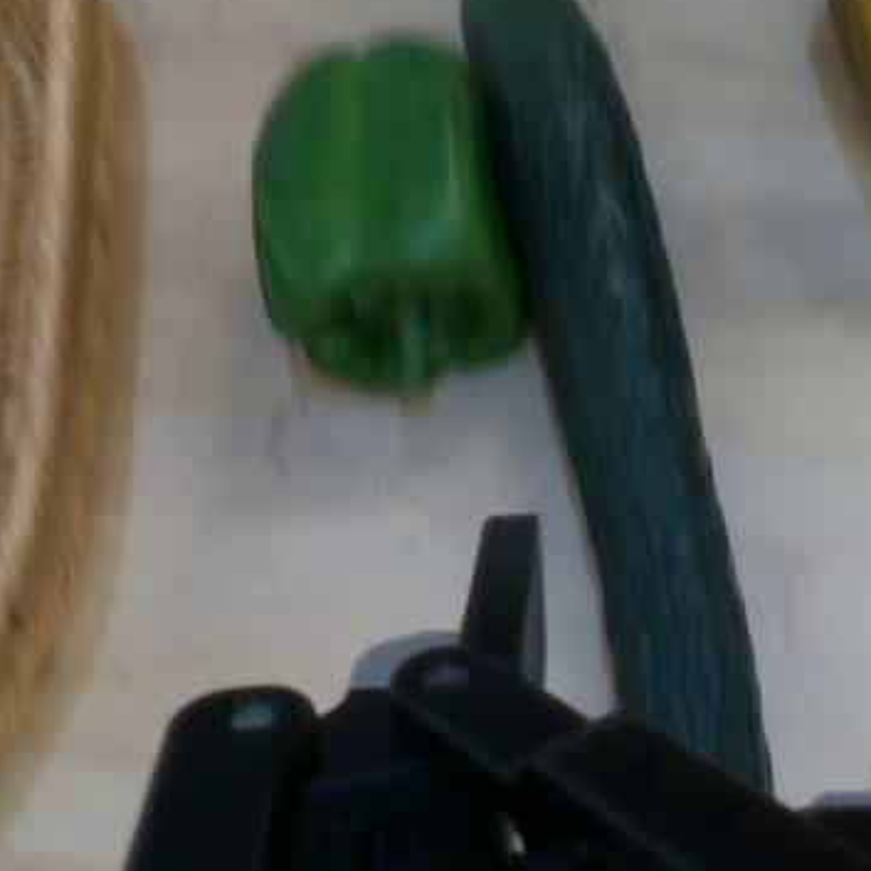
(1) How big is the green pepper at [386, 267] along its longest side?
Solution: 3.7in
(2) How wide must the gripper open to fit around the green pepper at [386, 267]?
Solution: 2.4in
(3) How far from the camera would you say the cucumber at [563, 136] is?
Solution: 15.6in
